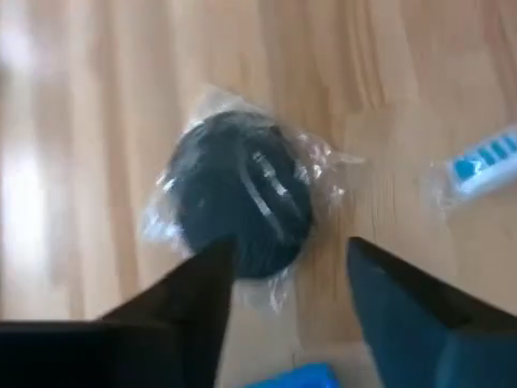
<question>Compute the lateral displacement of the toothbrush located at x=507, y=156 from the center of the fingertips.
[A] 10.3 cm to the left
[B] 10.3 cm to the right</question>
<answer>[B]</answer>
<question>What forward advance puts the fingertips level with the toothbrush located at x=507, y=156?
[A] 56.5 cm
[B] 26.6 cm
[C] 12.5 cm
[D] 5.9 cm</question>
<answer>[D]</answer>
